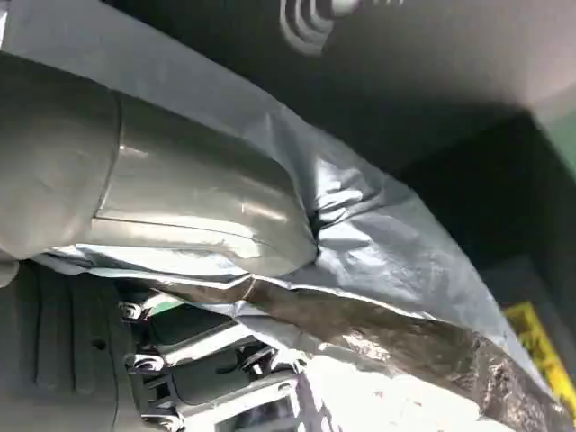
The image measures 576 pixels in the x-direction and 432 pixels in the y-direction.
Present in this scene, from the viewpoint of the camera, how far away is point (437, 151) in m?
0.29

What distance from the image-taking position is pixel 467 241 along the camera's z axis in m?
0.27

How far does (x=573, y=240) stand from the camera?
0.24m

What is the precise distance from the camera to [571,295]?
23.3cm

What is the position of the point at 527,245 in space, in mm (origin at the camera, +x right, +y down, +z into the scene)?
(150, 18, 249)

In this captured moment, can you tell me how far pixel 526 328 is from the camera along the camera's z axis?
0.781 feet

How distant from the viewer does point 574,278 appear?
0.23 m

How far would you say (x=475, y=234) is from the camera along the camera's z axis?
10.40 inches

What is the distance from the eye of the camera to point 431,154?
29.2 cm

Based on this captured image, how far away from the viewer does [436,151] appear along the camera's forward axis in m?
0.29

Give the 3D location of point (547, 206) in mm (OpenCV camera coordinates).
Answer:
(162, -6, 249)

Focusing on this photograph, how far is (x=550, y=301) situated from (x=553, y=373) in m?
0.04

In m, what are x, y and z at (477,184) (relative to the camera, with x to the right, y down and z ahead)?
(0.129, -0.022, 0.272)
